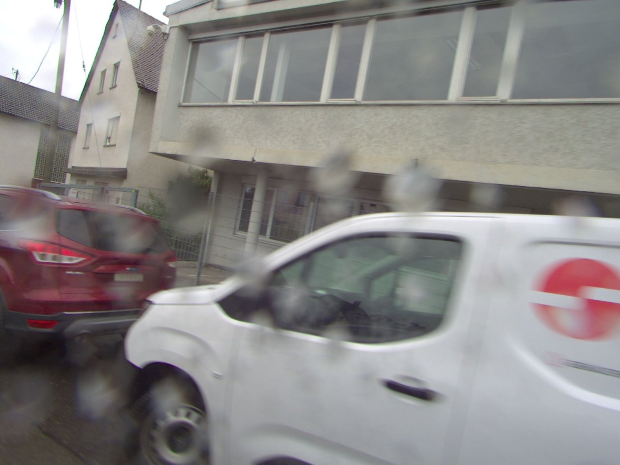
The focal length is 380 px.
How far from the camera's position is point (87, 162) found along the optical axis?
20.9 m

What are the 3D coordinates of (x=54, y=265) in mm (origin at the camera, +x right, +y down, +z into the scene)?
(-2305, 289, 3420)

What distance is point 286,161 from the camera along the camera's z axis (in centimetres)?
877

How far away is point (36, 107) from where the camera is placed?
94.9ft

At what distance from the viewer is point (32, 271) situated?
3.34 meters

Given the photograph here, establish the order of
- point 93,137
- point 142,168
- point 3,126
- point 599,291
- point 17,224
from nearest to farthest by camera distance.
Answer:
point 599,291 → point 17,224 → point 142,168 → point 93,137 → point 3,126

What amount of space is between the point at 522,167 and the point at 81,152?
2301cm

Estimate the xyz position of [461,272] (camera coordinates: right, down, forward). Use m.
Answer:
(0.62, 0.16, 1.56)

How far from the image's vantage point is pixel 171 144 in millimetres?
10750

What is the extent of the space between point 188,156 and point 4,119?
960 inches

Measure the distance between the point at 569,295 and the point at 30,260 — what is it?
396cm

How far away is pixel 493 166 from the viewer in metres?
6.61

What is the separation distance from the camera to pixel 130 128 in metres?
16.5

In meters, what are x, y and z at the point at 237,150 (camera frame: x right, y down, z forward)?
(-1.79, -1.96, 9.51)

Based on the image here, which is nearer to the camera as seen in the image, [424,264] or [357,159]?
[424,264]

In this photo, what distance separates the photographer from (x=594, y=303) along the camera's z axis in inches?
52.2

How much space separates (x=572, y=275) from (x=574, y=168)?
6103 millimetres

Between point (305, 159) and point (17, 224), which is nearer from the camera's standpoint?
point (17, 224)

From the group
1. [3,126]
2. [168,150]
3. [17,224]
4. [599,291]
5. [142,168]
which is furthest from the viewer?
[3,126]

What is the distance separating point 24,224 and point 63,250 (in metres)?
0.43

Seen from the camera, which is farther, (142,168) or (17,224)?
(142,168)

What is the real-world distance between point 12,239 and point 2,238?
21 cm

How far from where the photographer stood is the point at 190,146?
1038 cm
